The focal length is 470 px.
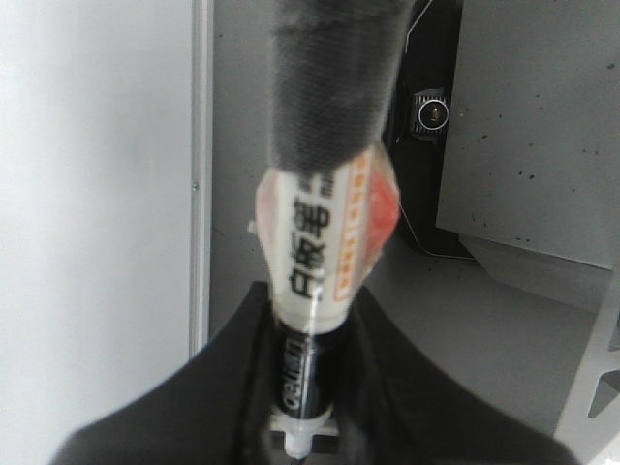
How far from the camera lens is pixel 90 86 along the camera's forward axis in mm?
263

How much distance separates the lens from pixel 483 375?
1104mm

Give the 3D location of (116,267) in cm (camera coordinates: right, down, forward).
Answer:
(-12.0, 3.5, 29.7)

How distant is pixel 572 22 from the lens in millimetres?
550

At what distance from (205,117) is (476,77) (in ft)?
1.79

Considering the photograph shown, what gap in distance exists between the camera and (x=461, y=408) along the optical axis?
0.07 metres

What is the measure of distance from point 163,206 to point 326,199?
0.830 ft

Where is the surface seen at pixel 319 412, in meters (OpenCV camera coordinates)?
(0.002, 0.046, 0.108)

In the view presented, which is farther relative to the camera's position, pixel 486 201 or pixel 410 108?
pixel 410 108

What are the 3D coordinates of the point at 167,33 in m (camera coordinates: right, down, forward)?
(-0.089, -0.110, 0.297)

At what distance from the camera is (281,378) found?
105mm

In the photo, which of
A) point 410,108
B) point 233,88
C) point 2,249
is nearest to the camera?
point 2,249

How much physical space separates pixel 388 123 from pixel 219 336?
0.93 metres

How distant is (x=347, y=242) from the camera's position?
0.298 ft

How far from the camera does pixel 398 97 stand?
0.94 m

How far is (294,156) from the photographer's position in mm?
84

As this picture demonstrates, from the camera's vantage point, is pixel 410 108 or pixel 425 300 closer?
pixel 410 108

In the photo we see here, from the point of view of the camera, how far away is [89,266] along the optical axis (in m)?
0.28

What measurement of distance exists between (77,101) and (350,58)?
8.99 inches

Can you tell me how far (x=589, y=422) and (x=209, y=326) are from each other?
0.28 metres

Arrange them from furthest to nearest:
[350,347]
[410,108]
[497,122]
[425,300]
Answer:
[425,300], [410,108], [497,122], [350,347]

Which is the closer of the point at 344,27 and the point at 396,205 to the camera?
the point at 344,27

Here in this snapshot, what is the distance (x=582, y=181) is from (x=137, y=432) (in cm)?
56.8
